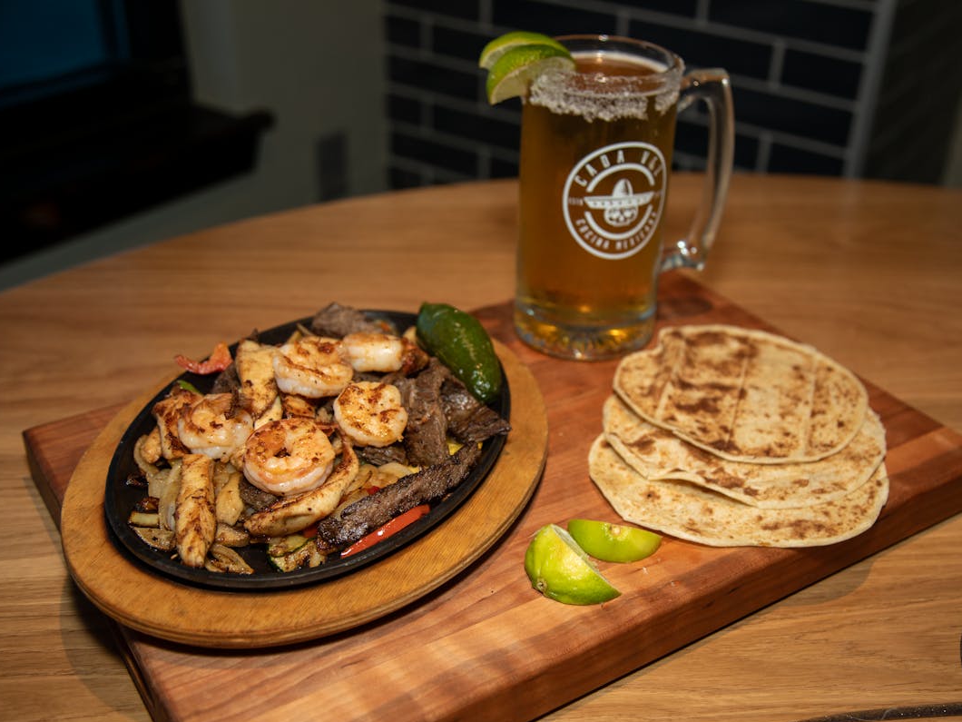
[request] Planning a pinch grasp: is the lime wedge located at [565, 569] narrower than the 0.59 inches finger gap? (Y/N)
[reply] N
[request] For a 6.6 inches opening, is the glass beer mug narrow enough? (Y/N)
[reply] Y
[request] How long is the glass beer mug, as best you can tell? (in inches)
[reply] 7.8
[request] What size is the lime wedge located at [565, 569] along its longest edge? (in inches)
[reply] 1.9
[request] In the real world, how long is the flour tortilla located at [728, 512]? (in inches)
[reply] 5.9
